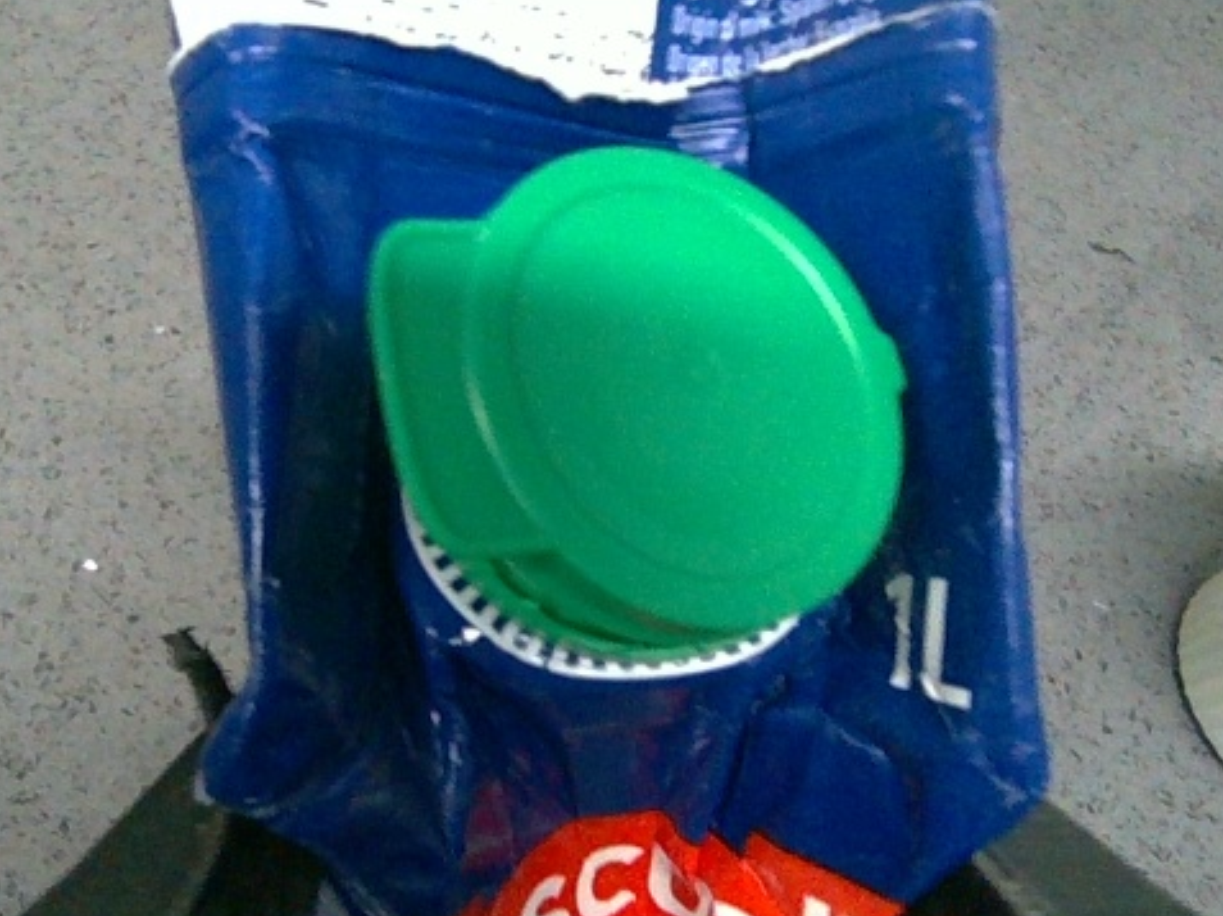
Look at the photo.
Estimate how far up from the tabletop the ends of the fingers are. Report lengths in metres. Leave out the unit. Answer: 0.147
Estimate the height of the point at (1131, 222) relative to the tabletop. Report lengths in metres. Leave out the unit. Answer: 0.000
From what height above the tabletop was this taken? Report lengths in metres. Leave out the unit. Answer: 0.244
